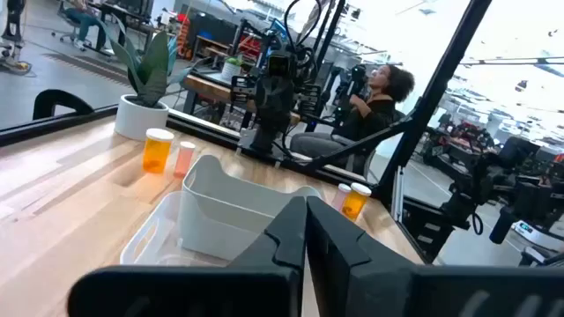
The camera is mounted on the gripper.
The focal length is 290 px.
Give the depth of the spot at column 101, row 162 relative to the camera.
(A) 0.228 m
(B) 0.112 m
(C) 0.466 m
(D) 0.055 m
(C)
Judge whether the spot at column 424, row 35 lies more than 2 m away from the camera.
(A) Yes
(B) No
(A)
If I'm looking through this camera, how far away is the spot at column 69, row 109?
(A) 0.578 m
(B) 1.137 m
(A)
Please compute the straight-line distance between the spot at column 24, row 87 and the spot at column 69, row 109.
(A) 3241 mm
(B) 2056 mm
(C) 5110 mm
(A)
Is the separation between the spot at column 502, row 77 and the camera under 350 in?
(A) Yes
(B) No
(A)
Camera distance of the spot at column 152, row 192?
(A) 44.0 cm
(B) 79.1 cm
(A)
